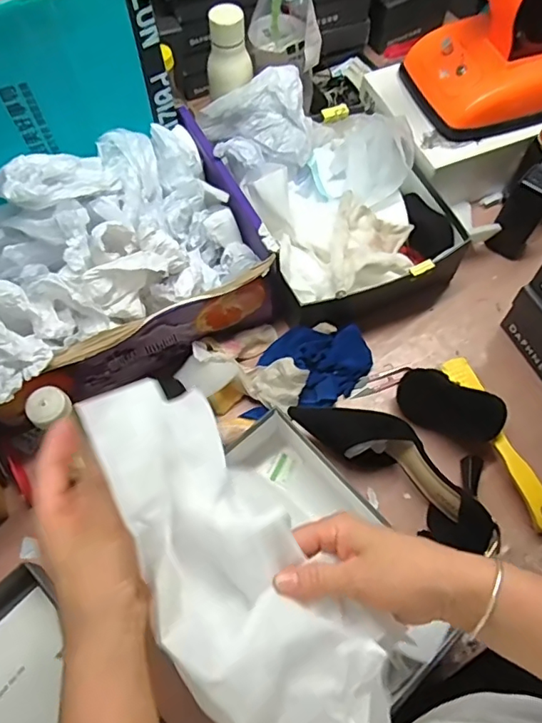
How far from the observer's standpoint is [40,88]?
0.62 meters

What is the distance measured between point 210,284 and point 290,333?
12.1cm

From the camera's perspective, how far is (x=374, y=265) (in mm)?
687

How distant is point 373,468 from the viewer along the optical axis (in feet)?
2.18

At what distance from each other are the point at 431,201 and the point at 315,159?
185 mm

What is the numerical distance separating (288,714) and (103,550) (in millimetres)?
147

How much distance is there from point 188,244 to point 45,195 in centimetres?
17.7

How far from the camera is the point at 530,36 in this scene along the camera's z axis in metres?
0.69

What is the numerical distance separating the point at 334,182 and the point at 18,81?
1.413 feet

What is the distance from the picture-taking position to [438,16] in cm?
102.7

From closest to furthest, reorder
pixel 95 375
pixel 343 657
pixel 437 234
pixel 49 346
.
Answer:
pixel 343 657
pixel 49 346
pixel 95 375
pixel 437 234

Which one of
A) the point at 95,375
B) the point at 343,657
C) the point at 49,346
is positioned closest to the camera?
the point at 343,657

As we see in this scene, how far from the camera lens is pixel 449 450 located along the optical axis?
0.67m

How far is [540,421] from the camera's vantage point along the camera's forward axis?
26.88 inches

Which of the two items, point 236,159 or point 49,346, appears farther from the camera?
point 236,159

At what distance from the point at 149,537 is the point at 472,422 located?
467 millimetres

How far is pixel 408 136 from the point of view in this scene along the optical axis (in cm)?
74.1

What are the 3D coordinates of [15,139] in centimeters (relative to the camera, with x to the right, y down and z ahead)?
(-31.6, -27.5, 65.3)

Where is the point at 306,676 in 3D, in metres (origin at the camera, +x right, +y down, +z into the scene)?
(0.021, 0.187, 0.313)

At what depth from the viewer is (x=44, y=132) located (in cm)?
66.2

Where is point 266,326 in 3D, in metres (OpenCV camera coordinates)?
(-0.007, -0.049, 0.744)

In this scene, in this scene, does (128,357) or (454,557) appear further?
(128,357)

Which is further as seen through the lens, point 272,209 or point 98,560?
point 272,209
